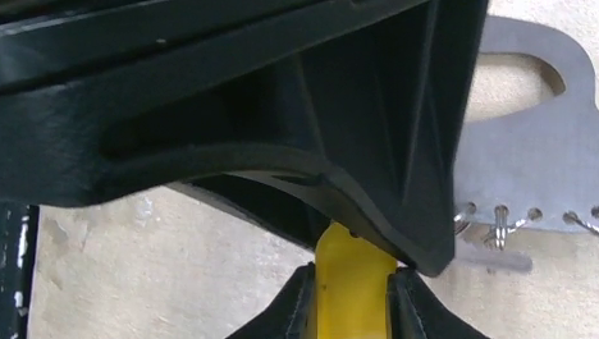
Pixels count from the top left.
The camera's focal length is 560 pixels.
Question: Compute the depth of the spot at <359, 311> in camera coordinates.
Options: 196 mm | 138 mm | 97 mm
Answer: 138 mm

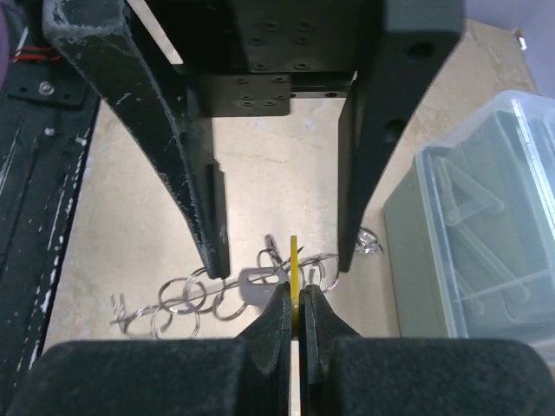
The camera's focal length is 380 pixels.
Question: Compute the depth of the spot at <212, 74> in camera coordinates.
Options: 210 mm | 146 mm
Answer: 146 mm

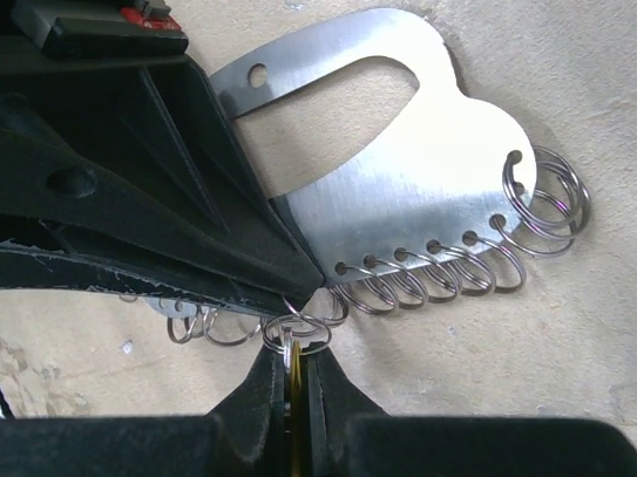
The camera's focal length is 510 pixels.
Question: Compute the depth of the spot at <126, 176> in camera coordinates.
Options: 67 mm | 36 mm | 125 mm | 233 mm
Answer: 125 mm

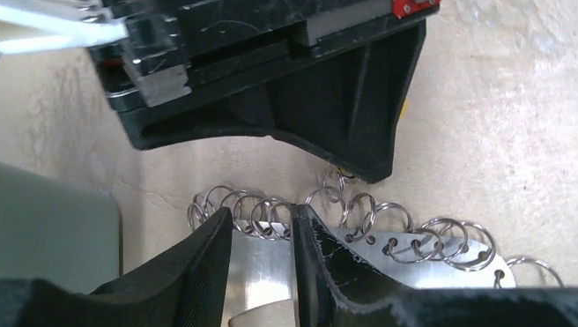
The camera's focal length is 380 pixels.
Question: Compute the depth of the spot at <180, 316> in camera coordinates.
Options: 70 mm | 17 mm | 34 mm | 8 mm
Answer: 70 mm

